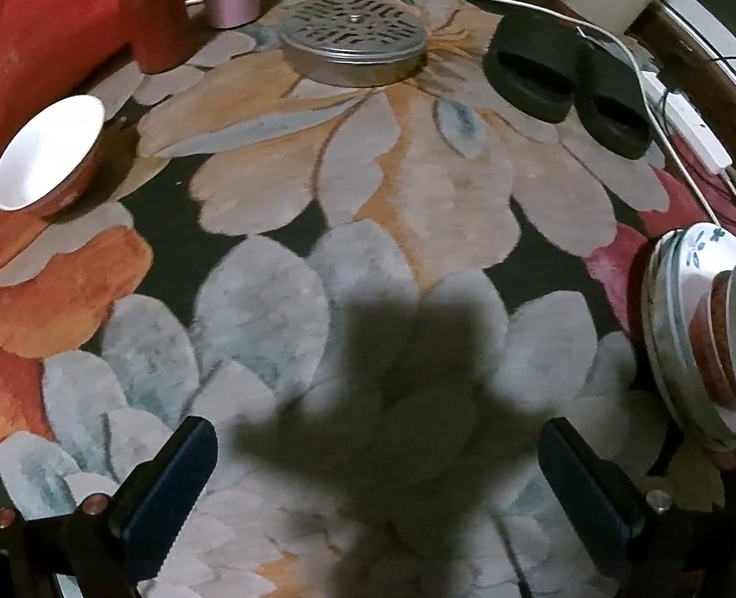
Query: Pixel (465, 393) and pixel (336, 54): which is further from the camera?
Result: pixel (336, 54)
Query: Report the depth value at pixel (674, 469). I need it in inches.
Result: 8.2
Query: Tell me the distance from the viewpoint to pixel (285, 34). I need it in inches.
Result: 10.8
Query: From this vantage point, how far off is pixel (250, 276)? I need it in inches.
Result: 9.0
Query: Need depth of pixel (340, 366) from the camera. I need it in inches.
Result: 8.5
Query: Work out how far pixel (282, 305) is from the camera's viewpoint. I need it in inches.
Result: 8.8
